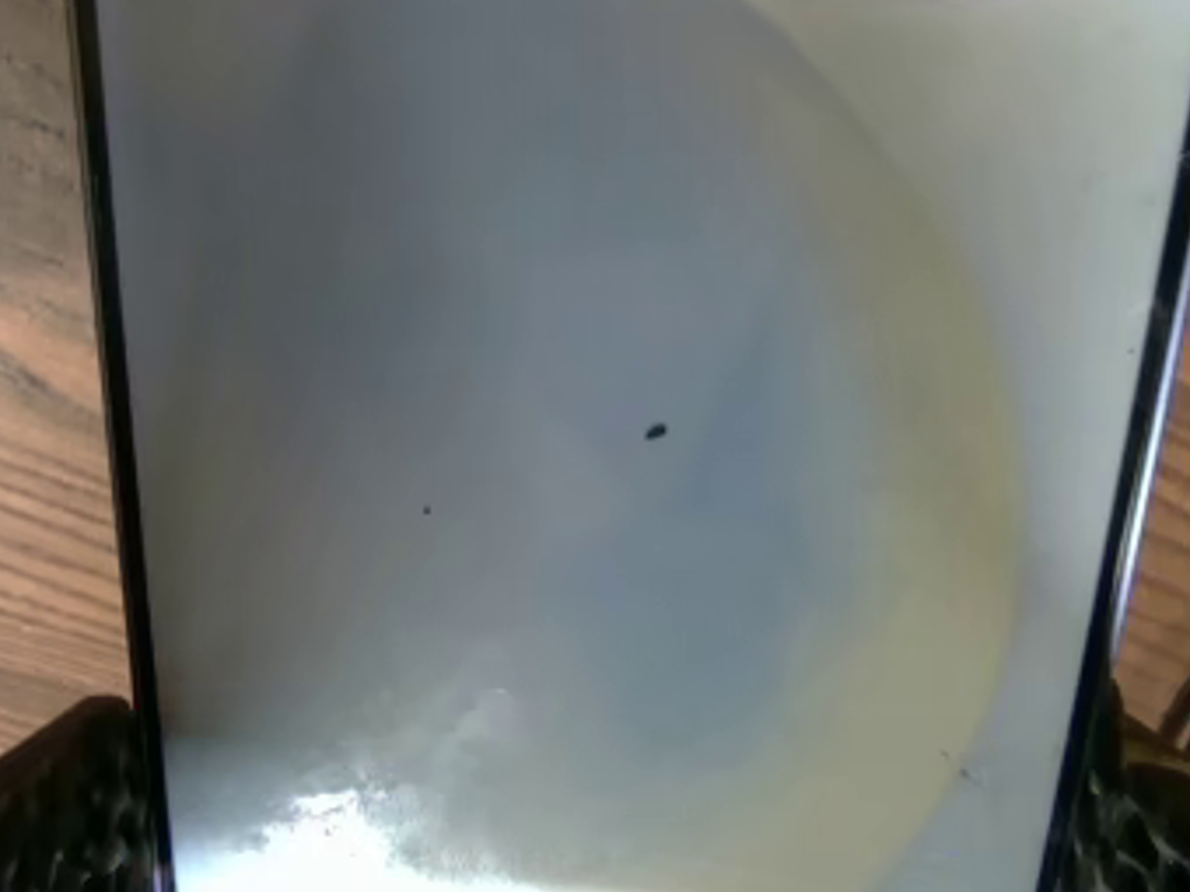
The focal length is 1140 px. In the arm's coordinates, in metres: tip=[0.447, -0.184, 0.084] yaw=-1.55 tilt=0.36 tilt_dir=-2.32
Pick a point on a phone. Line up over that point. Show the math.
Phone: pixel (659, 57)
Where the gripper would land: (615, 763)
Gap right in the image: about 0.007 m
Gap up in the image: about 0.054 m
Image right, in the arm's axes = (cos(yaw), sin(yaw)) = (cos(-1.55), sin(-1.55)) = (0.021, -1.000)
Image up, in the arm's axes = (-sin(yaw), cos(yaw)) = (1.000, 0.021)
Move = gap right * image right + gap up * image up = 0.007 * (0.021, -1.000) + 0.054 * (1.000, 0.021) = (0.054, -0.006) m
Target = tip + move = (0.447, -0.184) + (0.054, -0.006) = (0.501, -0.190) m
Distance to move = sqrt(0.054^2 + (-0.006)^2) = 0.054 m
Already lined up (within 0.02 m)? 0.054 >= 0.02, so no
